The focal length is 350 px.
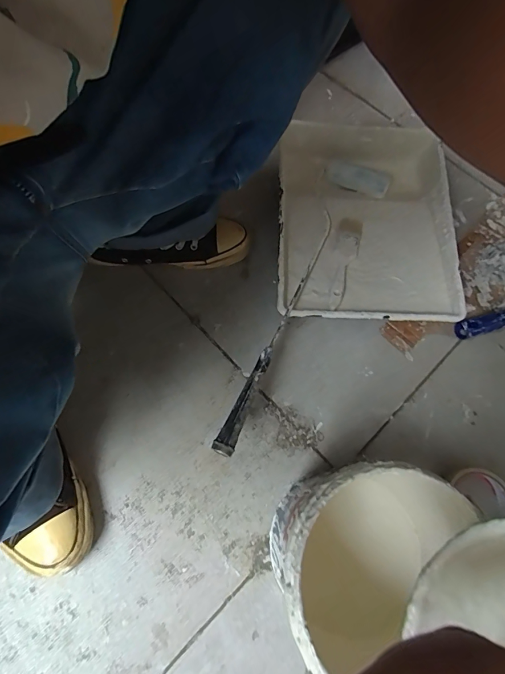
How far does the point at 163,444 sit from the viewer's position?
487 mm

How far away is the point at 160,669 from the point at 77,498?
0.210m

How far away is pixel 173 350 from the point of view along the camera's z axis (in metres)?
0.541

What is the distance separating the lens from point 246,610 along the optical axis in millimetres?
422

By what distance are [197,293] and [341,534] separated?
39.6 cm

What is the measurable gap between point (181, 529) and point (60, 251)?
0.359 metres

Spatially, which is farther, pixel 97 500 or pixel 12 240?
pixel 97 500

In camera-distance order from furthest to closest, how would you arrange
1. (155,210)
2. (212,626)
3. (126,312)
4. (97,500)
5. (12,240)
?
(126,312)
(97,500)
(212,626)
(155,210)
(12,240)

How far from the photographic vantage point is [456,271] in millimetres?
546

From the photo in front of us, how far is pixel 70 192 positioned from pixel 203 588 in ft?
1.470

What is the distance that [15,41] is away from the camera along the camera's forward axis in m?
0.153

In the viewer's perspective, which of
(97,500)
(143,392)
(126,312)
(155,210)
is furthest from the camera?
(126,312)

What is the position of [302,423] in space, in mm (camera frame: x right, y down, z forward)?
(72, 123, 505)

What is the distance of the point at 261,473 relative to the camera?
18.85 inches

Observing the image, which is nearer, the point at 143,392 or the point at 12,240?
the point at 12,240

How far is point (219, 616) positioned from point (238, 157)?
1.644ft

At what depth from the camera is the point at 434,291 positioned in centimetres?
55.8

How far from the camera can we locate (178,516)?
0.455 metres

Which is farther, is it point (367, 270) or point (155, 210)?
point (367, 270)

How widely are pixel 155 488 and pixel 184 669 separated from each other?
19.4 centimetres

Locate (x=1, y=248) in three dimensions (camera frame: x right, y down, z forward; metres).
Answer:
(-0.162, -0.057, 0.229)

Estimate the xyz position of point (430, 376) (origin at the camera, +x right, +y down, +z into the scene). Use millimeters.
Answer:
(269, 60, 538)

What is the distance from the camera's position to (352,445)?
19.66 inches
